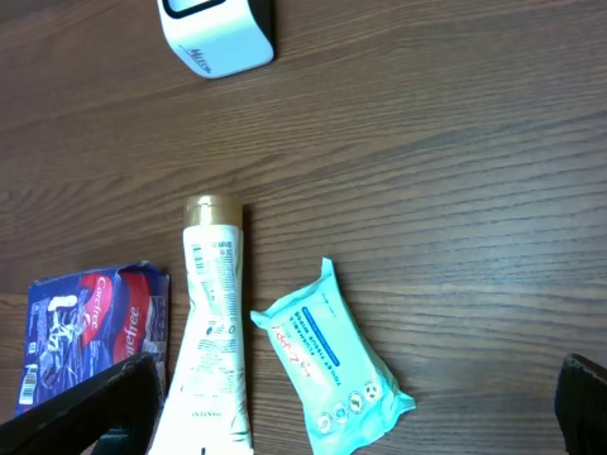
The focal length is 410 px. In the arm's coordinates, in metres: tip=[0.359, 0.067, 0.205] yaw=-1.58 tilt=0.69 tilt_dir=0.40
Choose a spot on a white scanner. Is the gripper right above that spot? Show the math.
White scanner: at (216, 30)
Spot straight below the gripper: (449, 331)
Offset right in the image ≈ -0.183 m
Offset up in the image ≈ 0.249 m
Image right, in the arm's axes = (cos(yaw), sin(yaw)) = (cos(-1.58), sin(-1.58)) = (-0.009, -1.000)
Image up, in the arm's axes = (-sin(yaw), cos(yaw)) = (1.000, -0.009)
Move = offset right · image right + offset up · image up = -0.183 · (-0.009, -1.000) + 0.249 · (1.000, -0.009) = (0.251, 0.181) m
New position = tip + move = (0.359, 0.067) + (0.251, 0.181) = (0.610, 0.248) m
Distance to move = √(0.251² + 0.181²) = 0.309 m
Lined up (within 0.02 m)? 0.309 ≥ 0.02, so no
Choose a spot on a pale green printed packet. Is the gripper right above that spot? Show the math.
Pale green printed packet: at (354, 400)
Spot straight below the gripper: (449, 331)
Offset right in the image ≈ -0.063 m
Offset up in the image ≈ -0.046 m
Image right, in the arm's axes = (cos(yaw), sin(yaw)) = (cos(-1.58), sin(-1.58)) = (-0.009, -1.000)
Image up, in the arm's axes = (-sin(yaw), cos(yaw)) = (1.000, -0.009)
Move = offset right · image right + offset up · image up = -0.063 · (-0.009, -1.000) + (-0.046) · (1.000, -0.009) = (-0.045, 0.063) m
New position = tip + move = (0.359, 0.067) + (-0.045, 0.063) = (0.314, 0.130) m
Distance to move = √((-0.045)² + 0.063²) = 0.077 m
Lined up (within 0.02 m)? 0.077 ≥ 0.02, so no
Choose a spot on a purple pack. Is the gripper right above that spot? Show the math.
Purple pack: at (96, 309)
Spot straight below the gripper: (449, 331)
Offset right in the image ≈ -0.272 m
Offset up in the image ≈ 0.012 m
Image right, in the arm's axes = (cos(yaw), sin(yaw)) = (cos(-1.58), sin(-1.58)) = (-0.009, -1.000)
Image up, in the arm's axes = (-sin(yaw), cos(yaw)) = (1.000, -0.009)
Move = offset right · image right + offset up · image up = -0.272 · (-0.009, -1.000) + 0.012 · (1.000, -0.009) = (0.014, 0.272) m
New position = tip + move = (0.359, 0.067) + (0.014, 0.272) = (0.373, 0.339) m
Distance to move = √(0.014² + 0.272²) = 0.272 m
Lined up (within 0.02 m)? 0.272 ≥ 0.02, so no
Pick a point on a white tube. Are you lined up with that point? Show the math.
White tube: at (202, 427)
Spot straight below the gripper: (449, 331)
Offset right in the image ≈ -0.182 m
Offset up in the image ≈ -0.075 m
Image right, in the arm's axes = (cos(yaw), sin(yaw)) = (cos(-1.58), sin(-1.58)) = (-0.009, -1.000)
Image up, in the arm's axes = (-sin(yaw), cos(yaw)) = (1.000, -0.009)
Move = offset right · image right + offset up · image up = -0.182 · (-0.009, -1.000) + (-0.075) · (1.000, -0.009) = (-0.073, 0.183) m
New position = tip + move = (0.359, 0.067) + (-0.073, 0.183) = (0.286, 0.250) m
Distance to move = √((-0.073)² + 0.183²) = 0.197 m
Lined up (within 0.02 m)? 0.197 ≥ 0.02, so no
